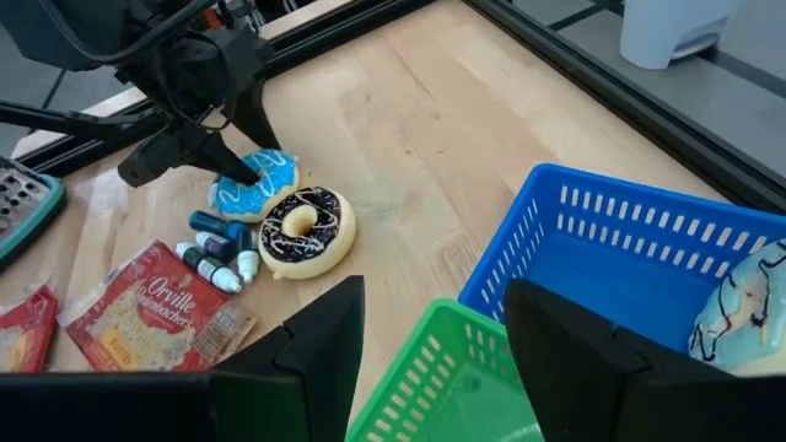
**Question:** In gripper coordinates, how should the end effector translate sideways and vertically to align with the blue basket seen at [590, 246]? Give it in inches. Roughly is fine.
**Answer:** 5 inches to the right / 2 inches down.

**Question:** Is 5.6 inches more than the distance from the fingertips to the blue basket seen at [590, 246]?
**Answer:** No.

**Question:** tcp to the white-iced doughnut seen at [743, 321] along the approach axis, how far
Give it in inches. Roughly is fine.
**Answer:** 2 inches.

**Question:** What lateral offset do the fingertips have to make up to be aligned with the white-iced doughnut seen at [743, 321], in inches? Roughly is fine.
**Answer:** 5 inches to the right.

